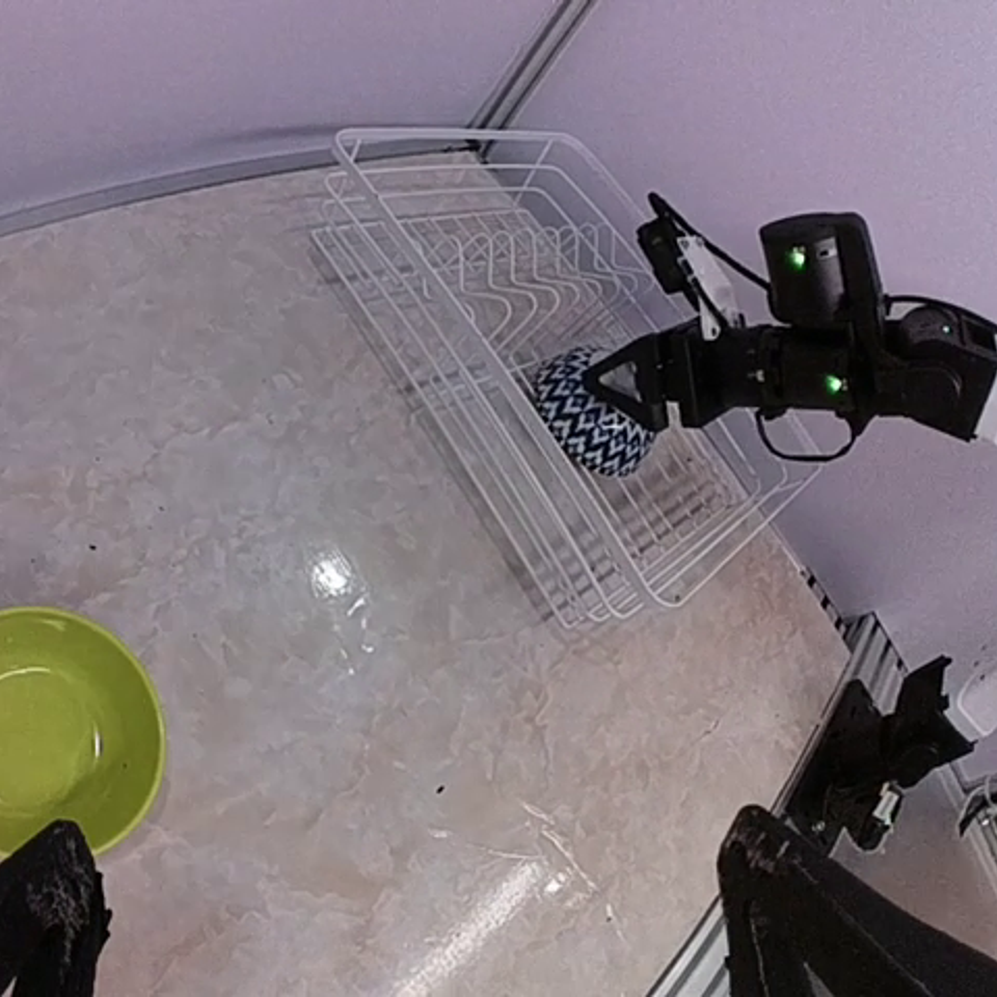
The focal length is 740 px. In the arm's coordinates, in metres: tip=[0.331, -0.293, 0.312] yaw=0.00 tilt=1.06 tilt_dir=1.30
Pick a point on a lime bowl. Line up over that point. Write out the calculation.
Lime bowl: at (36, 707)
Spot straight below the gripper: (157, 878)
Offset right in the picture ~ -0.070 m
Offset up in the picture ~ 0.074 m
Picture right, in the arm's axes = (cos(yaw), sin(yaw)) = (cos(0.00), sin(0.00)) = (1.000, 0.000)
Picture up, in the arm's axes = (-sin(yaw), cos(yaw)) = (0.000, 1.000)
Move = offset right * picture right + offset up * picture up = -0.070 * (1.000, 0.000) + 0.074 * (0.000, 1.000) = (-0.070, 0.074) m
Goal = tip + move = (0.331, -0.293) + (-0.070, 0.074) = (0.261, -0.219) m
Distance to move = sqrt((-0.070)**2 + 0.074**2) = 0.102 m
Lined up to begin with (within 0.02 m)? 0.102 >= 0.02, so no
